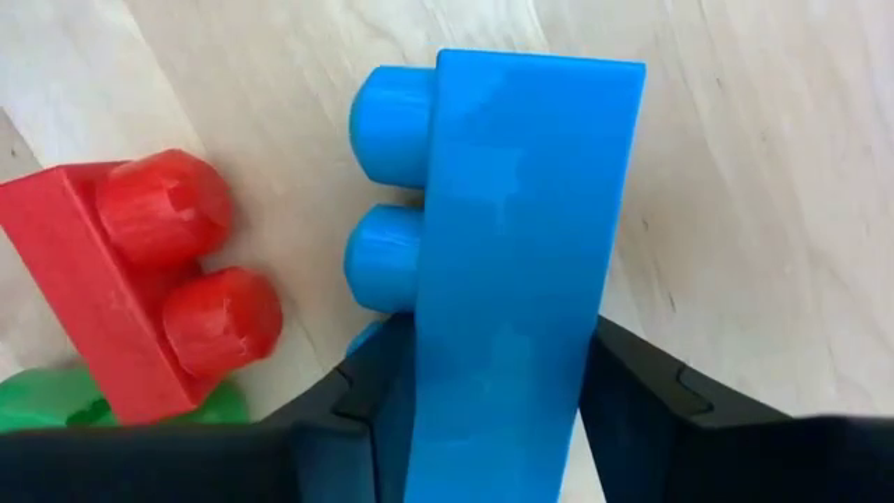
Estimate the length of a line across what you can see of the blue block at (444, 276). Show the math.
True span ≈ 5.3 cm
Edges: (346, 269), (602, 288)
Span in pixels = √((602 - 346)² + (288 - 269)²) = 257 px
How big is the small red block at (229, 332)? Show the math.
True span ≈ 2.4 cm
Edges: (203, 277), (244, 364)
Span in pixels = √((244 - 203)² + (364 - 277)²) = 96 px
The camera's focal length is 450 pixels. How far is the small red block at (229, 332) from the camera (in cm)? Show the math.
Depth = focal length × true span / span in pixels = 450 × 2.4 / 96 = 11.2 cm
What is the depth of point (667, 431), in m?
0.065
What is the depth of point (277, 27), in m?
0.114
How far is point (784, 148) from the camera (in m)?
0.117
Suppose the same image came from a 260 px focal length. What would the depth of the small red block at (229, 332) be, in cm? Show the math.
Depth = focal length × true span / span in pixels = 260 × 2.4 / 96 = 6.5 cm
